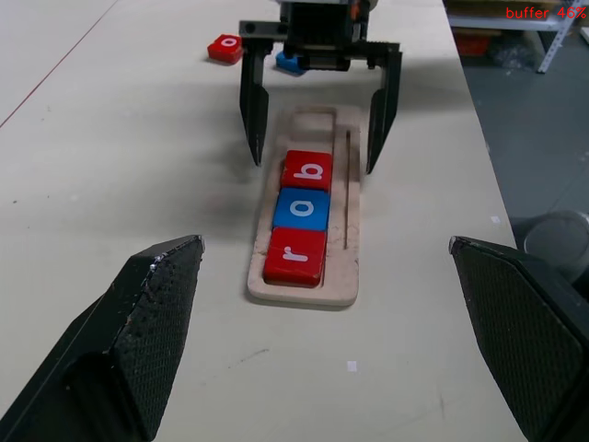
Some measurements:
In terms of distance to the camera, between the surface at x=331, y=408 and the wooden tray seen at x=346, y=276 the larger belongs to the wooden tray seen at x=346, y=276.
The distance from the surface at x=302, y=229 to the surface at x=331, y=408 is 93 mm.
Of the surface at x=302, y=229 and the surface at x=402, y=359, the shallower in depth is the surface at x=402, y=359.
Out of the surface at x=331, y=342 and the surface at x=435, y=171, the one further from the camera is the surface at x=435, y=171.
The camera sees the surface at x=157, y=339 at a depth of 71 mm.
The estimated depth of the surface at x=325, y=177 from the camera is 230 mm.
